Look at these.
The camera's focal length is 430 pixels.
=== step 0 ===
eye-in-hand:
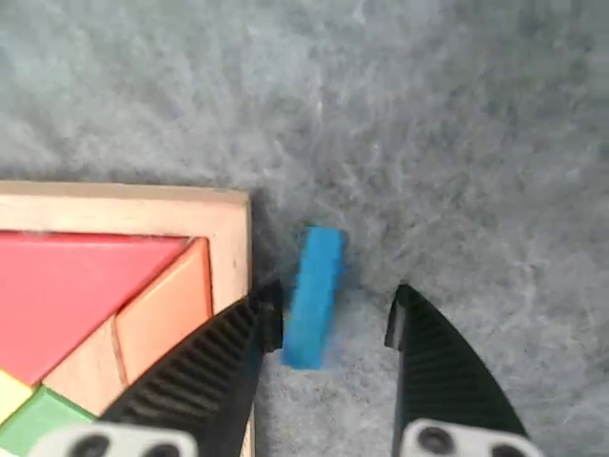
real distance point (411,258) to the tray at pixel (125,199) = 73 mm
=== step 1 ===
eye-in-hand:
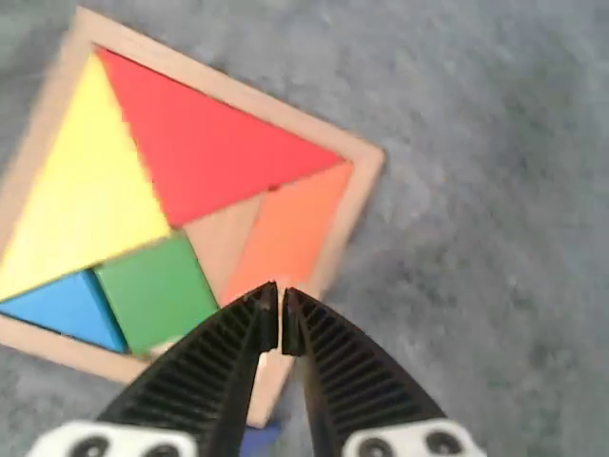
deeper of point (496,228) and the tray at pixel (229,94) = Point (496,228)
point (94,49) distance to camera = 151 mm
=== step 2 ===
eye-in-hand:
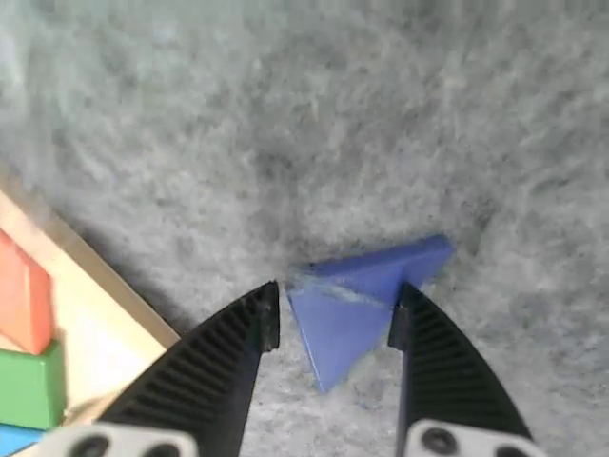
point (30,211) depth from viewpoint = 113 mm
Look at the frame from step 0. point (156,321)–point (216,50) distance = 69 mm
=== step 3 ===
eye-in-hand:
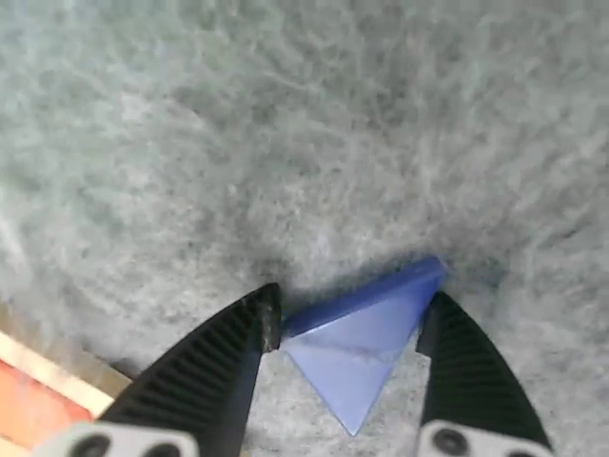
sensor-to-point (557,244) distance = 103 mm
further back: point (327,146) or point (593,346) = Point (593,346)
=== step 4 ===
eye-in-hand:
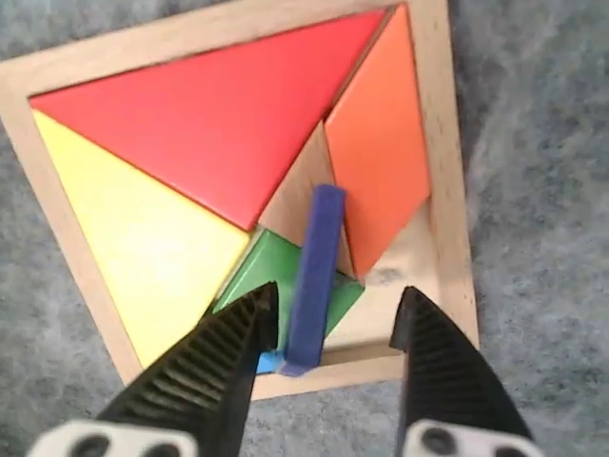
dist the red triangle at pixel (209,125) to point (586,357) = 142 mm
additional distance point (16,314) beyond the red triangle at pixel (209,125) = 41 mm
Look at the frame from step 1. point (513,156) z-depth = 183 mm
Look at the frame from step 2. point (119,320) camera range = 124 mm
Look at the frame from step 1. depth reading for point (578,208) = 188 mm
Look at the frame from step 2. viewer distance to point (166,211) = 116 mm
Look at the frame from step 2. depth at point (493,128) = 102 mm
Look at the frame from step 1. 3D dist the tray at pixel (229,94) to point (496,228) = 123 mm
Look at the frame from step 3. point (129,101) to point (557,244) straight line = 101 mm
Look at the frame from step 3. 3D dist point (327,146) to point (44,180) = 64 mm
